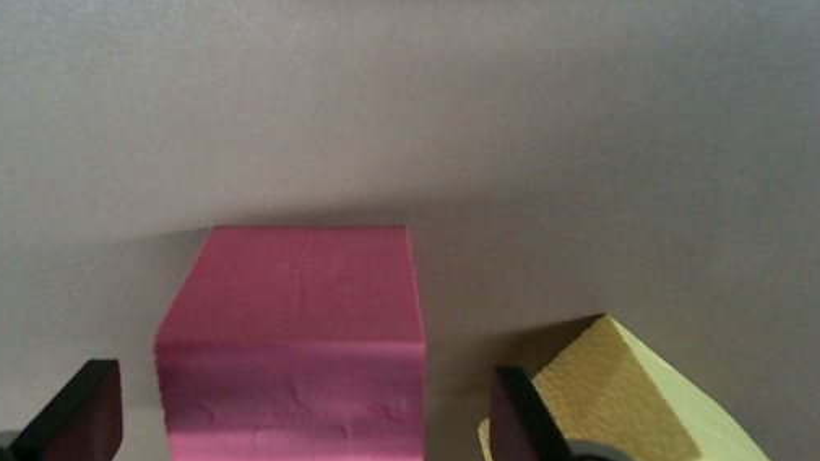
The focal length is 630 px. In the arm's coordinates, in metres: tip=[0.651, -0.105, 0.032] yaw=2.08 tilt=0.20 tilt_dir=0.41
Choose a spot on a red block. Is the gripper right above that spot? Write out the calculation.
Red block: at (296, 387)
Going straight down, the gripper lands at: (306, 397)
Offset right in the image ≈ 0.000 m
Offset up in the image ≈ 0.021 m
Image right, in the arm's axes = (cos(yaw), sin(yaw)) = (cos(2.08), sin(2.08)) = (-0.487, 0.873)
Image up, in the arm's axes = (-sin(yaw), cos(yaw)) = (-0.873, -0.487)
Move = offset right · image right + offset up · image up = 0.000 · (-0.487, 0.873) + 0.021 · (-0.873, -0.487) = (-0.018, -0.010) m
Target = tip + move = (0.651, -0.105) + (-0.018, -0.010) = (0.633, -0.115) m
Distance to move = √((-0.018)² + (-0.010)²) = 0.021 m
Lined up (within 0.02 m)? 0.021 ≥ 0.02, so no
